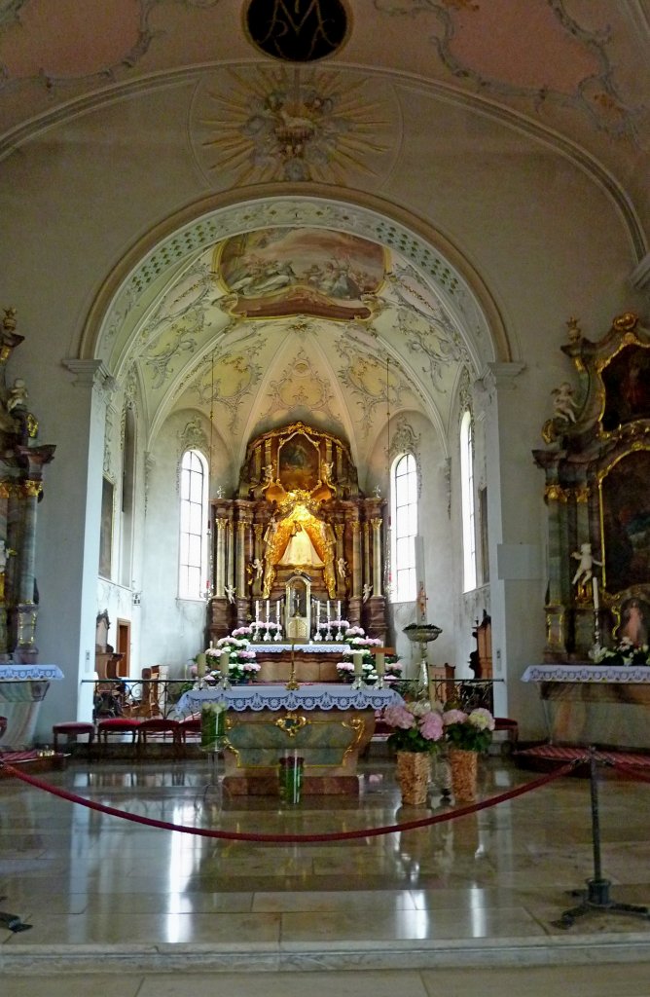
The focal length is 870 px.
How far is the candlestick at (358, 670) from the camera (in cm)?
934.4
